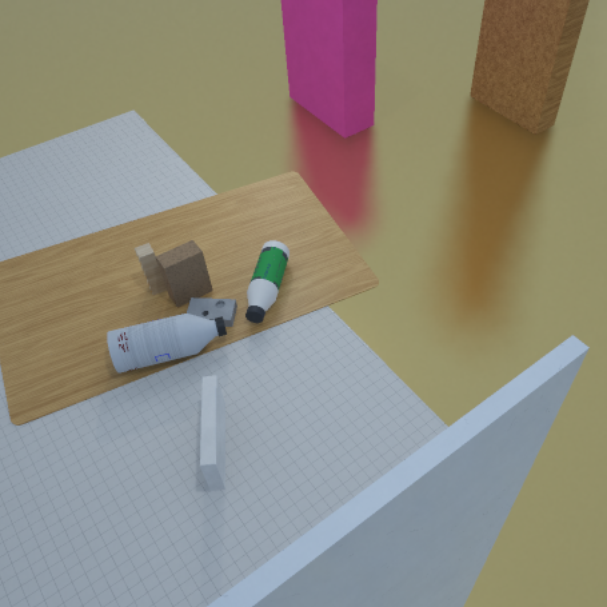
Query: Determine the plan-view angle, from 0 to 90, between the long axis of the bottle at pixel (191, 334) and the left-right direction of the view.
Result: 15°.
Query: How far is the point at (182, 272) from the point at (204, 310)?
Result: 7.1 centimetres.
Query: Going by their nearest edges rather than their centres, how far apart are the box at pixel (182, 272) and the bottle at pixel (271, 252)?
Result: 7.0 centimetres.
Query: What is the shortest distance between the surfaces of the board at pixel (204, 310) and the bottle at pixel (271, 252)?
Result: 2.0 centimetres.
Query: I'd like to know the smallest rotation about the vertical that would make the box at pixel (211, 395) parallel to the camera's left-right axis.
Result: 85°.
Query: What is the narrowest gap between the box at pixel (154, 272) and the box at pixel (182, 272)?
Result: 1.4 centimetres.
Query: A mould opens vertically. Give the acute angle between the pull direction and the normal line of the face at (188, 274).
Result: 90°.
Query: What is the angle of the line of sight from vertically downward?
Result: 42°.
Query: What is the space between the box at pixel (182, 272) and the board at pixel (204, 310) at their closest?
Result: 0.8 centimetres.
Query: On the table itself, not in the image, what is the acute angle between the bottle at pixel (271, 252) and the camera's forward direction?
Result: 16°.
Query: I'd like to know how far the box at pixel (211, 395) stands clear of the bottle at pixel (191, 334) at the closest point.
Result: 8.5 centimetres.
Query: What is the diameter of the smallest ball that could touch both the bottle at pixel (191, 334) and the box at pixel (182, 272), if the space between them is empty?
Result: 5.8 centimetres.
